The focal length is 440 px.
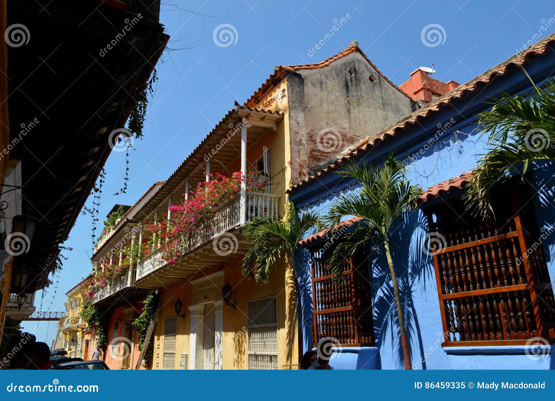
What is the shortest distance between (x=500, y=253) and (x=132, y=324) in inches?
694

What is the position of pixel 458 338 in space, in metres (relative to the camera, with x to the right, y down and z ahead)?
(2.31, 1.77, 5.64)

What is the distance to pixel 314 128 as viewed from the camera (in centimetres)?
1085

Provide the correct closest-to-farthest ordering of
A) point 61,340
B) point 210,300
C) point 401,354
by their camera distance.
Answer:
point 401,354, point 210,300, point 61,340

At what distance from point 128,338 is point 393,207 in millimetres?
19159

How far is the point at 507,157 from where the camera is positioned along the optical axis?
15.0ft

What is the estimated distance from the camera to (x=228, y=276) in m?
12.0

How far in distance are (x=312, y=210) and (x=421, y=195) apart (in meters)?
3.36

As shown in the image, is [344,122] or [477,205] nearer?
[477,205]

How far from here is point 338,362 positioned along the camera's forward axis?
23.8 ft

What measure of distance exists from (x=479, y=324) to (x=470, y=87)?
3.12 m

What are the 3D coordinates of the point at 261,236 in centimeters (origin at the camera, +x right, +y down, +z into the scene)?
(-31, 69, 853)

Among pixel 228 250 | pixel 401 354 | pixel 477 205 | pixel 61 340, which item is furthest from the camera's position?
pixel 61 340

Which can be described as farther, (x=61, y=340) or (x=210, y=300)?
(x=61, y=340)

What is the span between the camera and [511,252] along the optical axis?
511cm

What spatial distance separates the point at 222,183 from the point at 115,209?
68.1 ft

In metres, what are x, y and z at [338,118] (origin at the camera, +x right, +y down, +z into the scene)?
(1.58, -2.13, 11.41)

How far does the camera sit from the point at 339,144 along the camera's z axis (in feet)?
36.9

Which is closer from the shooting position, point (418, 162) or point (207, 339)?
point (418, 162)

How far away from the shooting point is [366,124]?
472 inches

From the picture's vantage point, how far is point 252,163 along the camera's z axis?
12.0 m

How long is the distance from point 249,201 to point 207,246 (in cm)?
177

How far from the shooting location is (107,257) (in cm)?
2653
